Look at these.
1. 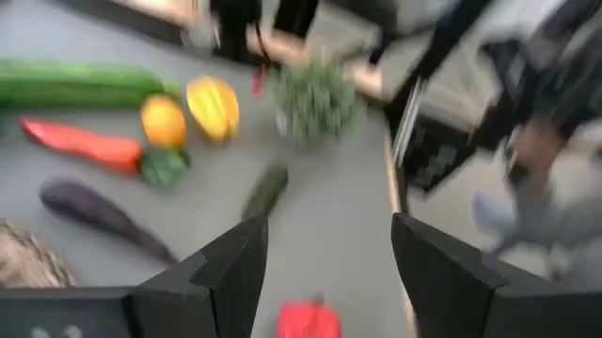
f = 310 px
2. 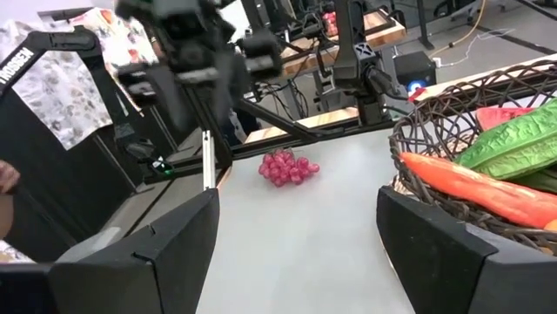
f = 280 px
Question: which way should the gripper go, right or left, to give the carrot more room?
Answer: left

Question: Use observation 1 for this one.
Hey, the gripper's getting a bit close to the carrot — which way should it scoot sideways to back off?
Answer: right

